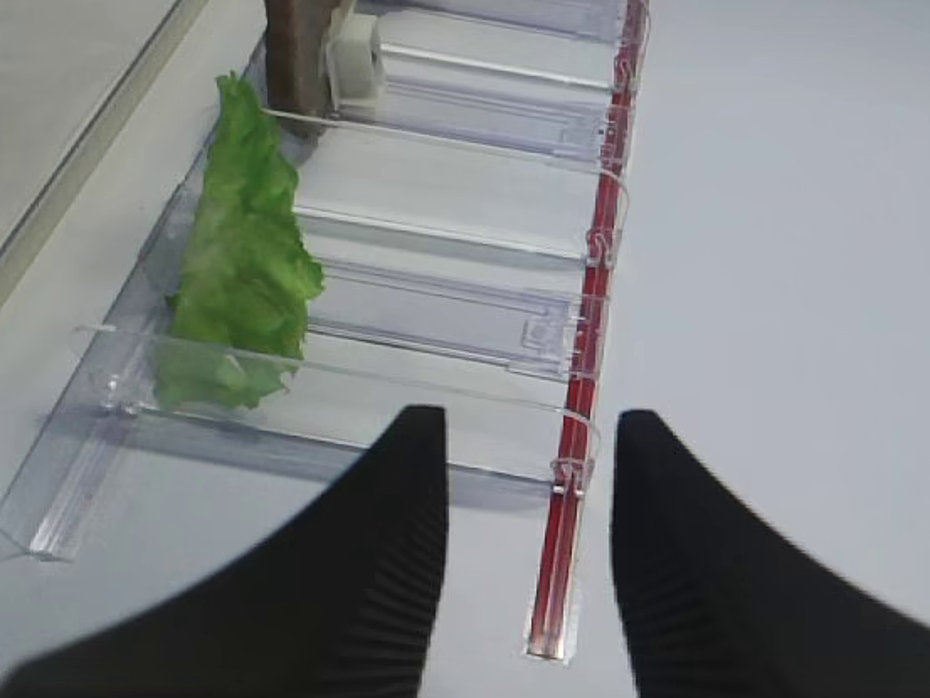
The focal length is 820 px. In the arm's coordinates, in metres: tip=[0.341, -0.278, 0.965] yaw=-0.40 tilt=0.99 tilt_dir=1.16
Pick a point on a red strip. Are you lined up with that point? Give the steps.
Red strip: at (564, 512)
Where the gripper would land, going straight down: (525, 668)
Error right in the picture ≈ 0.012 m
Error up in the picture ≈ 0.051 m
Picture right, in the arm's axes = (cos(yaw), sin(yaw)) = (cos(-0.40), sin(-0.40)) = (0.921, -0.389)
Picture up, in the arm's axes = (-sin(yaw), cos(yaw)) = (0.389, 0.921)
Move = error right × picture right + error up × picture up = 0.012 × (0.921, -0.389) + 0.051 × (0.389, 0.921) = (0.031, 0.042) m
Goal = tip + move = (0.341, -0.278) + (0.031, 0.042) = (0.372, -0.236) m
Distance to move = √(0.031² + 0.042²) = 0.052 m
Lined up (within 0.02 m)? 0.052 ≥ 0.02, so no
